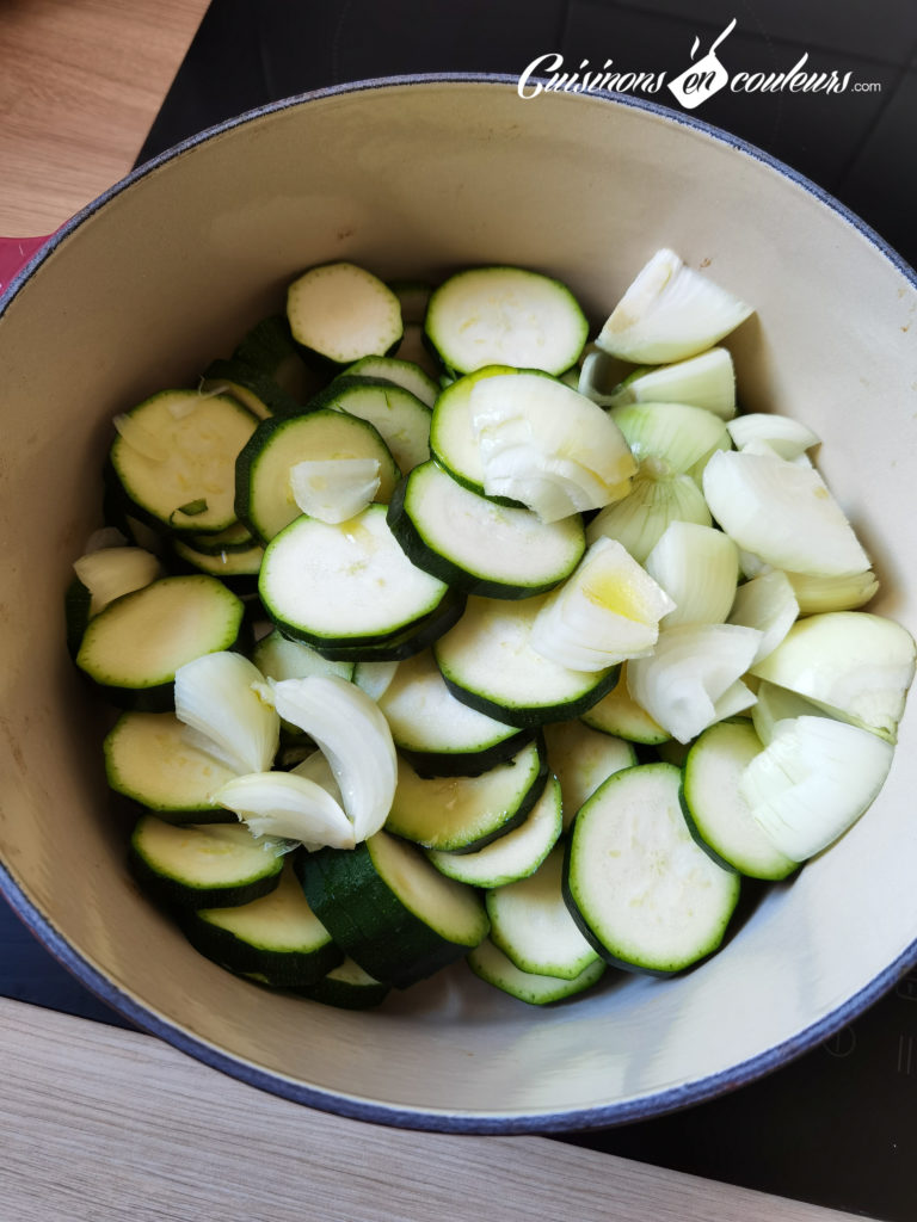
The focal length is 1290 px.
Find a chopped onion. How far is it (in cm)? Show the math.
Pixel: (346, 744)
Endpoints: (308, 676), (387, 816)
Size in the image = sqrt((387 - 308)^2 + (816 - 676)^2) = 161 px
Physical size: about 4.1 cm
Depth = focal length * physical size / size in the image = 1290 * 4.1 / 161 = 32.9 cm
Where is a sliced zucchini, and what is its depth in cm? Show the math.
Pixel: (645, 876)
Endpoints: (615, 773), (674, 971)
Size in the image = sqrt((674 - 615)^2 + (971 - 773)^2) = 207 px
Physical size: about 5.4 cm
Depth = focal length * physical size / size in the image = 1290 * 5.4 / 207 = 33.7 cm
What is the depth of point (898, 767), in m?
0.323
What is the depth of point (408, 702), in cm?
34.7
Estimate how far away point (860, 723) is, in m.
0.332
